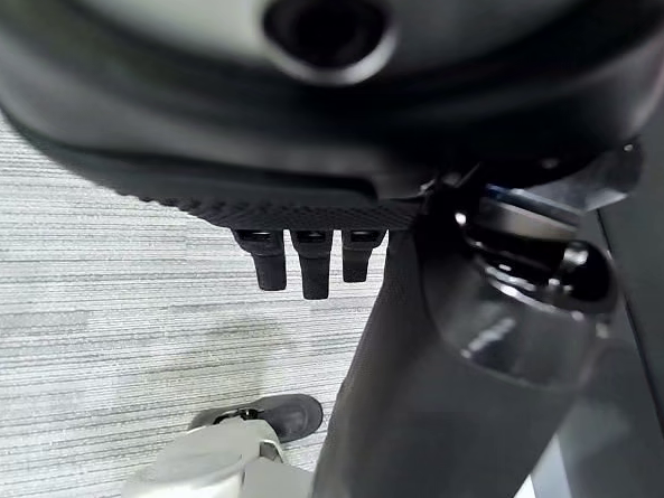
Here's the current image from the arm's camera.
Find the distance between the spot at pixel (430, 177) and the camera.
About 6.3 centimetres.
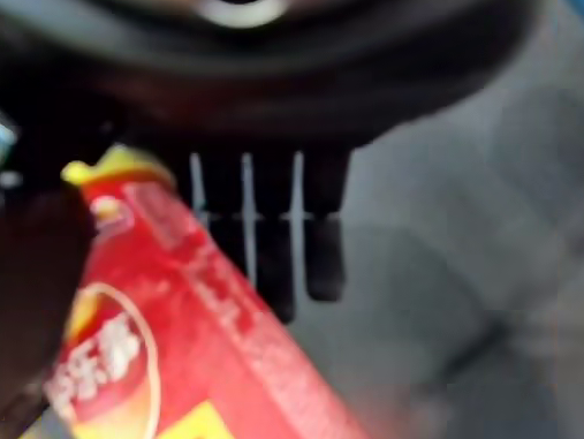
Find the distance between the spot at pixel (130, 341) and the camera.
About 7.5 centimetres.
